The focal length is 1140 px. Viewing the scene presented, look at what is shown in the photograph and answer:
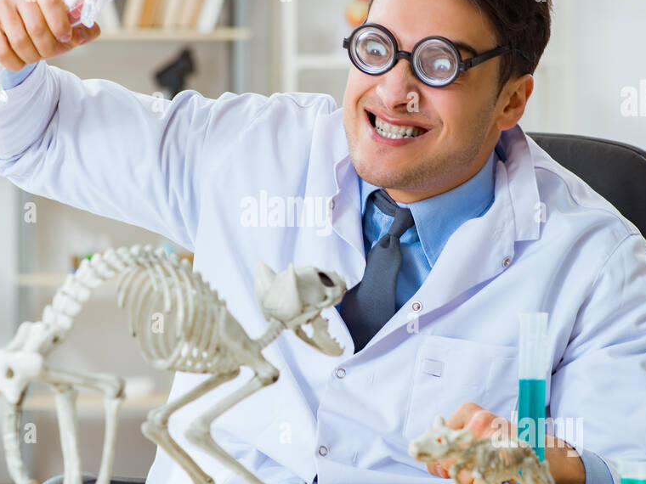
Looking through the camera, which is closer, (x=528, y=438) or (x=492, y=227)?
(x=528, y=438)

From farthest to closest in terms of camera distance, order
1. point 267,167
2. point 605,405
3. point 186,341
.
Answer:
point 267,167 > point 605,405 > point 186,341

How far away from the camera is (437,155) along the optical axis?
1.62 meters

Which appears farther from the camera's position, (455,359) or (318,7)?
(318,7)

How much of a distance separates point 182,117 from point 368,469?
650 mm

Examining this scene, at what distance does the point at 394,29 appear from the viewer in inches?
63.0

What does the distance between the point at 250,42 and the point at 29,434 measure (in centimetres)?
148

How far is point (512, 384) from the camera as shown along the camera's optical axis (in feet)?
5.00

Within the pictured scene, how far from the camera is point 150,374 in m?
3.90

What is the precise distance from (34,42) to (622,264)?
0.82m

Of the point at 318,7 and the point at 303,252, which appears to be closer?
the point at 303,252

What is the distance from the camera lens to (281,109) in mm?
1796

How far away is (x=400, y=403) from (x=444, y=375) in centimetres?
7

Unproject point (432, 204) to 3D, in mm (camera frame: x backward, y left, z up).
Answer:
(-1653, -157, 54)

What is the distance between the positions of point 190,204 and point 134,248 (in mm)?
786

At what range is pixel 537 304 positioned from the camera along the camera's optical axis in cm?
154

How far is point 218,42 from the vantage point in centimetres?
387

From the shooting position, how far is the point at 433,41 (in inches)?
56.2

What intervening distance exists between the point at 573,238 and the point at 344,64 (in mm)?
2186

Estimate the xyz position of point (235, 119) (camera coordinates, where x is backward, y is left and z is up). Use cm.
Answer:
(-180, 14, 19)

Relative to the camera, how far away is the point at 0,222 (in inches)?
153

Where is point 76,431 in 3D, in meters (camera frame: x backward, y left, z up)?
(-0.95, 0.21, -0.16)

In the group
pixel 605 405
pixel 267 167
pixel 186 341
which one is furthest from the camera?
pixel 267 167
